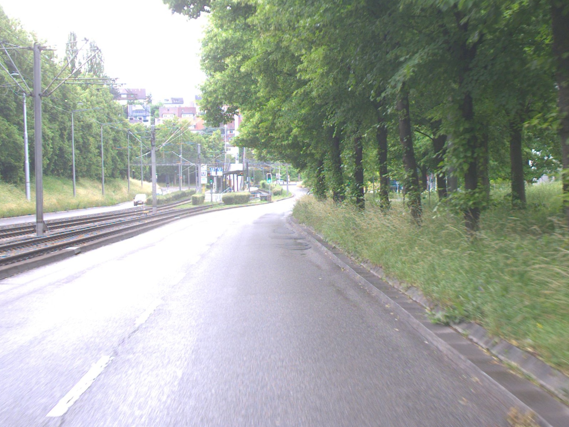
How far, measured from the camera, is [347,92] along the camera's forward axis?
32.6m

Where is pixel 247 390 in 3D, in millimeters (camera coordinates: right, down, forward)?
(-288, 1364, 9570)

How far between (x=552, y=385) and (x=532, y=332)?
1566mm

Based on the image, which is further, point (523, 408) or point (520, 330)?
point (520, 330)

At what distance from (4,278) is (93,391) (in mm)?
12206

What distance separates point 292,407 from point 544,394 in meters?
1.80

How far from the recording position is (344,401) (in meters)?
9.06

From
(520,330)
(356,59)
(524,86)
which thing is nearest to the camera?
(520,330)

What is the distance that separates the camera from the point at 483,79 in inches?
723

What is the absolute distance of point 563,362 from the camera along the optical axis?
9360 mm

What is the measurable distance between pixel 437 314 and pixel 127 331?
3344mm

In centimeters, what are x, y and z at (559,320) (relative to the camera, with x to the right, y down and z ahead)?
(237, 92, 1066)

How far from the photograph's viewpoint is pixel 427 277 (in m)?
17.0

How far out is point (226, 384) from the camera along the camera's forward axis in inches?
383

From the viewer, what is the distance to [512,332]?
1097 centimetres

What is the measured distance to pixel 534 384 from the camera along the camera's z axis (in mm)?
9252

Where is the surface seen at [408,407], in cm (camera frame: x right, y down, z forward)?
(88, 137, 881)

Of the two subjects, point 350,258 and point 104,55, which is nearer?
point 350,258

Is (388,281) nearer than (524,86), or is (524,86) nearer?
(524,86)

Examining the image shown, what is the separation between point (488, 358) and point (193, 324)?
186 inches

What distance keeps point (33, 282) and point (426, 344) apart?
9800 millimetres

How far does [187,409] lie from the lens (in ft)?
28.8

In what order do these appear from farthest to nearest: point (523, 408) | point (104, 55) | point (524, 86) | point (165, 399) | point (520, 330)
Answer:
point (104, 55), point (524, 86), point (520, 330), point (165, 399), point (523, 408)
